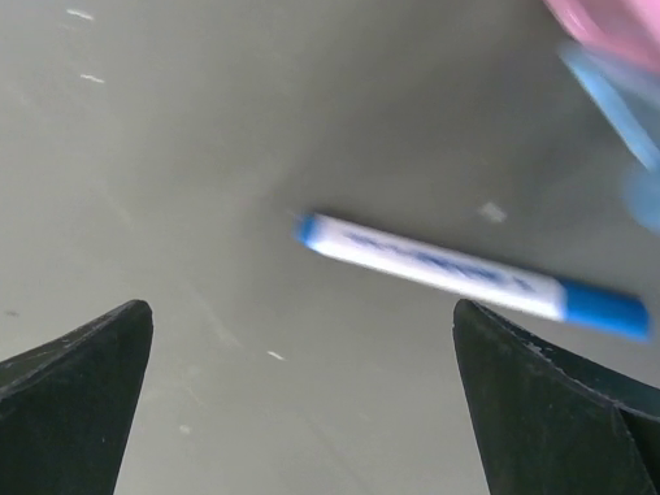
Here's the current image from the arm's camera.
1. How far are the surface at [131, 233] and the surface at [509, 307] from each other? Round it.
Around 15 cm, point to point.
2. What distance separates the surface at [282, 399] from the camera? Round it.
Depth: 23 cm.
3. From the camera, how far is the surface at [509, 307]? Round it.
The camera is 19 cm from the surface at [509, 307].
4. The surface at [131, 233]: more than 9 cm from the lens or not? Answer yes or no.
yes
